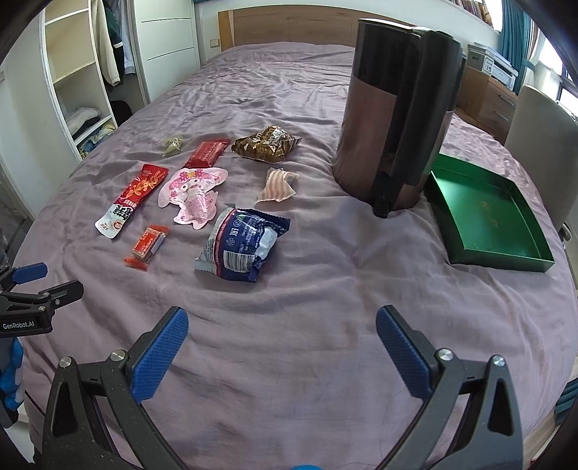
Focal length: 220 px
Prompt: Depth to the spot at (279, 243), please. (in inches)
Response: 9.3 inches

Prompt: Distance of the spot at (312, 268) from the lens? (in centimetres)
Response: 21.9 centimetres

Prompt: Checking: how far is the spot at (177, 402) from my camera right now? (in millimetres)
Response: 136 millimetres

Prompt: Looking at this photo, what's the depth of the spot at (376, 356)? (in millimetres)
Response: 159 millimetres

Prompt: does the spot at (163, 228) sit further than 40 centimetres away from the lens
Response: No

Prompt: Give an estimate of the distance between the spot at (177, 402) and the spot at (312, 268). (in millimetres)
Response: 181 millimetres

